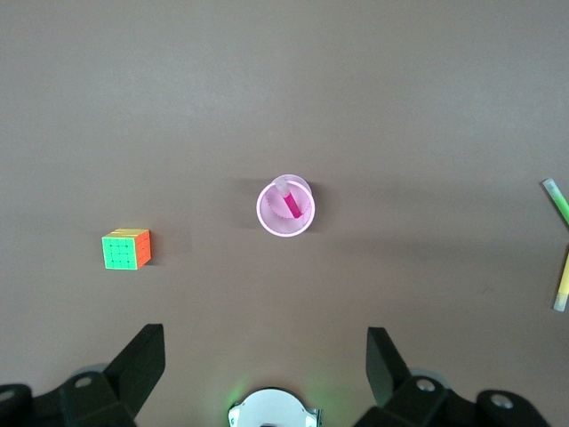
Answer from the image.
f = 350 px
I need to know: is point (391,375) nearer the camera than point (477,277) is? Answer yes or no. Yes.
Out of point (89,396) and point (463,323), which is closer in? point (89,396)
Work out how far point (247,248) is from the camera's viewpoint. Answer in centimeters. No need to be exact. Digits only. 65
